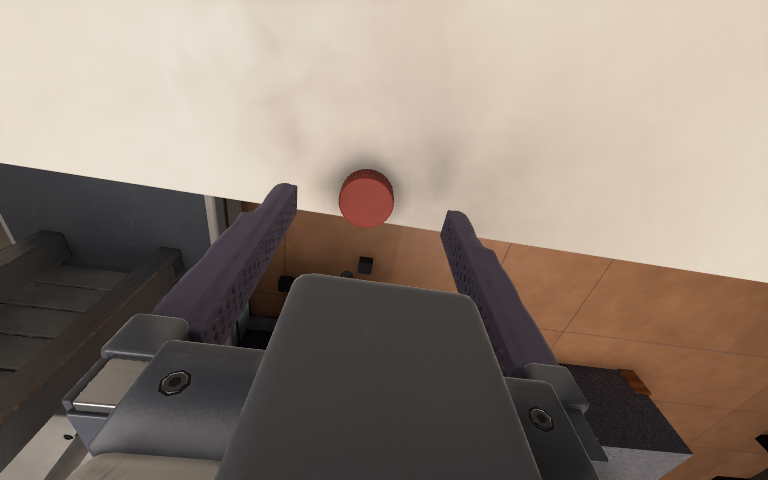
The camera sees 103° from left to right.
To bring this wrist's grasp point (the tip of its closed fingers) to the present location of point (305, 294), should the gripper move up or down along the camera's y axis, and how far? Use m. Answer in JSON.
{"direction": "down", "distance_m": 0.024}

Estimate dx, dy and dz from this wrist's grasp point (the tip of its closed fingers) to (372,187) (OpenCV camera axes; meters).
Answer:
(0.000, -0.015, 0.012)

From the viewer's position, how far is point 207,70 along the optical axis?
6.38 inches

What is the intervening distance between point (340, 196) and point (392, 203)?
0.104 feet

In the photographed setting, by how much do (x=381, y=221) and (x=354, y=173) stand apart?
0.034 m

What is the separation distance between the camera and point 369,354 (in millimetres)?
38

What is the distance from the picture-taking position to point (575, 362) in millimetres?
1438

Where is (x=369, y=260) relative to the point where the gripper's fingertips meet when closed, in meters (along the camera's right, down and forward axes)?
(-0.046, 0.090, 0.937)

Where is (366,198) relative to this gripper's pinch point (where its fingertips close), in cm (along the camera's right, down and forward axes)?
(-0.4, -0.9, 1.5)

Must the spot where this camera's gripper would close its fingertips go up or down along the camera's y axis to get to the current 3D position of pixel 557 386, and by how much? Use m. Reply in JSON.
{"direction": "down", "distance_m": 0.053}

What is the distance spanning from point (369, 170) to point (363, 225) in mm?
34

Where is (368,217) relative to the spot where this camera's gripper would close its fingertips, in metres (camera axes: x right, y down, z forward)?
(-0.003, 0.002, 0.022)

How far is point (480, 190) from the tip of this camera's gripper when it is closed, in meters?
0.077

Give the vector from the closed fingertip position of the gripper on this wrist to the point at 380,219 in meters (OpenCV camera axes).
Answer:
(0.004, 0.003, 0.023)

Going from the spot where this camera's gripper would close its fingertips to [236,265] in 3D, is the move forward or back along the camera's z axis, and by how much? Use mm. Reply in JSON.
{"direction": "back", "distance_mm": 70}

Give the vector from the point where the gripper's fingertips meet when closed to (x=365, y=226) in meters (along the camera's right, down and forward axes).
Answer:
(-0.005, 0.007, 0.025)

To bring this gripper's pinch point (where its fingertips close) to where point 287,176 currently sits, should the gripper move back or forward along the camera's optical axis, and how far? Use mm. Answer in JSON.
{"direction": "forward", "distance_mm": 25}

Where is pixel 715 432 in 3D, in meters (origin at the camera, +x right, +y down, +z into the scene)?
(1.924, 1.117, 1.768)

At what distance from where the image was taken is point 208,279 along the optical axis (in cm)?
8.9

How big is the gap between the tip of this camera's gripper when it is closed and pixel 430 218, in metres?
0.056
